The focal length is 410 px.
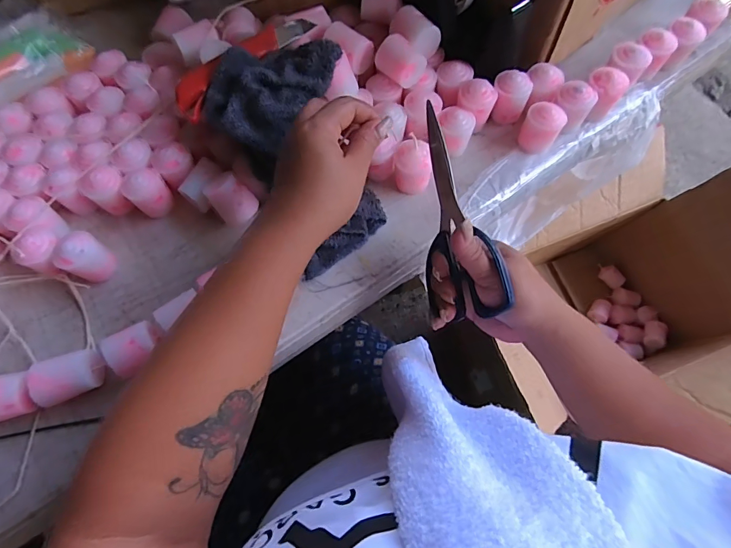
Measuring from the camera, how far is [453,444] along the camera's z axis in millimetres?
204

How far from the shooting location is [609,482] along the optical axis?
213 mm

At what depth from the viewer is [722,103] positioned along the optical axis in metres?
1.474

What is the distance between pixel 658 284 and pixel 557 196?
41.9 centimetres

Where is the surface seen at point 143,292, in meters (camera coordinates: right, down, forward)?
(-0.211, 0.017, 0.386)

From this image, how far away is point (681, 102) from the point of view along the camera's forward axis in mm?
1421

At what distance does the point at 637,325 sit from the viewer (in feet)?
2.808

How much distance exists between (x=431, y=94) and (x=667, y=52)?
0.264 m

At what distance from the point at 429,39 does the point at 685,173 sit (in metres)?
1.331

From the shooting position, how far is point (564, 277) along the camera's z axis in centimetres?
89.9

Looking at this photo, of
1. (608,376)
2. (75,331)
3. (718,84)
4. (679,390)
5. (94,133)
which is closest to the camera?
(608,376)

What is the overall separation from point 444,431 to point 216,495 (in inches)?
5.72

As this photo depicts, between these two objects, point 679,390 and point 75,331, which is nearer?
point 75,331

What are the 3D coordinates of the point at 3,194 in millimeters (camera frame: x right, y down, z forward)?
(-347, -76, 388)

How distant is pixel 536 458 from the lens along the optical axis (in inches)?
7.64

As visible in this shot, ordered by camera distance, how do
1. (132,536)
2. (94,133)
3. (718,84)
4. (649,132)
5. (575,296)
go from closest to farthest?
1. (132,536)
2. (94,133)
3. (649,132)
4. (575,296)
5. (718,84)

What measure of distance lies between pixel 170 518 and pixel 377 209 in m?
0.298

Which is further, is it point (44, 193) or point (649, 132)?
point (649, 132)

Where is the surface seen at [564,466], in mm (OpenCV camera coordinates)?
(89, 86, 185)

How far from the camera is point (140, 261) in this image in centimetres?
39.7

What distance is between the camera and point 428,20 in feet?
1.387

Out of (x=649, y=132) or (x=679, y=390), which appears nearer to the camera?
(x=649, y=132)

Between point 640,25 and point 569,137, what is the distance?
216 mm
